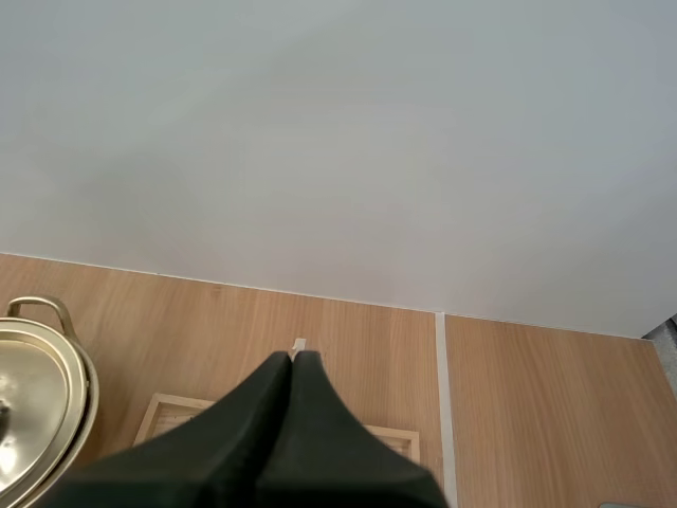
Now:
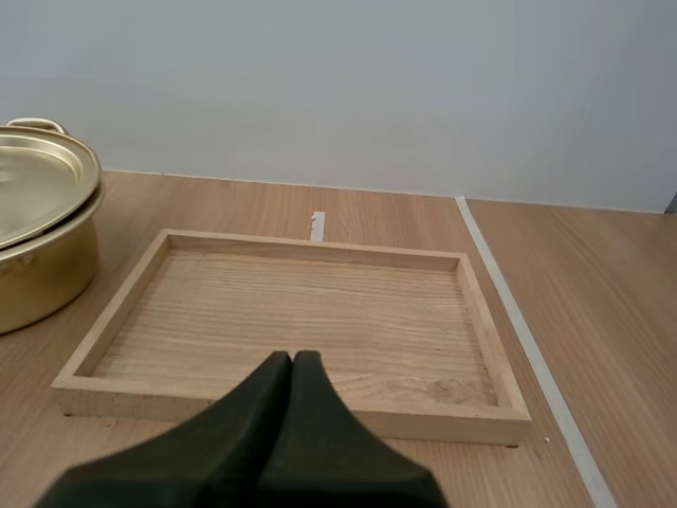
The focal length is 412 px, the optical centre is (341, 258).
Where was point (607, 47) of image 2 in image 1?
[602, 227]
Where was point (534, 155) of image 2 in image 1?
[517, 290]
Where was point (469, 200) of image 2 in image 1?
[448, 317]
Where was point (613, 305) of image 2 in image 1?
[544, 480]
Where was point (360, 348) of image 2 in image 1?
out of view
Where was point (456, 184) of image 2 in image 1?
[437, 302]
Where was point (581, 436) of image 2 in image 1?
out of view
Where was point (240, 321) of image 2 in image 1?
hidden
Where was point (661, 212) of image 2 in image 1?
[638, 337]
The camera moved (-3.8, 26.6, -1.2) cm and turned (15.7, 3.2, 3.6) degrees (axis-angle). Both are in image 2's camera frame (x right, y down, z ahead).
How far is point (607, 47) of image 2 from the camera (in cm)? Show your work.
Match in image 1: (602, 227)
Lens distortion: small
With the camera's turn undone = (602, 227) rotated by (-15.7, -3.2, -3.6) degrees = (575, 325)
Parallax in y = 325 - 47 = 278 px
Pixels from centre = 325 - 258 = 67 px
Depth = (focal length · move down - pixels from centre · move ahead) / parallax = (412 · 26.6 - 67 · (-1.2)) / 278 = (10959.2 - (-80.4)) / 278 = 11039.6 / 278 = 39.7 cm
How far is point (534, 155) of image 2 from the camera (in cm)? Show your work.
Match in image 1: (517, 290)
Lens distortion: small
With the camera's turn undone = (517, 290) rotated by (-15.7, -3.2, -3.6) degrees = (505, 396)
Parallax in y = 396 - 155 = 241 px
Pixels from centre = 396 - 258 = 138 px
Depth = (focal length · move down - pixels from centre · move ahead) / parallax = (412 · 26.6 - 138 · (-1.2)) / 241 = (10959.2 - (-165.6)) / 241 = 11124.8 / 241 = 46.2 cm
